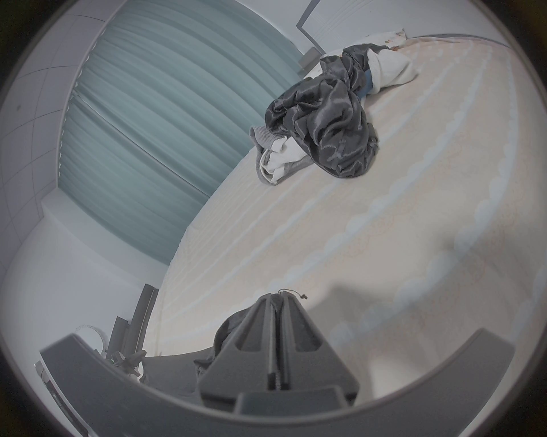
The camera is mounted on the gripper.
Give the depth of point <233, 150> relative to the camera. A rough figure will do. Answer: 1329 mm from the camera.
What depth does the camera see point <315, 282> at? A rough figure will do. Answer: The camera is 136 mm from point <315, 282>.
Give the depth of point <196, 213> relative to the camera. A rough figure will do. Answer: I'd say 1642 mm.
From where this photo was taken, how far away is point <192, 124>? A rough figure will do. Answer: Looks like 1124 mm.
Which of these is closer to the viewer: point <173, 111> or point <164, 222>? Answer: Point <173, 111> is closest.
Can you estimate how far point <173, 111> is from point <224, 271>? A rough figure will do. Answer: Best guess: 1547 mm.
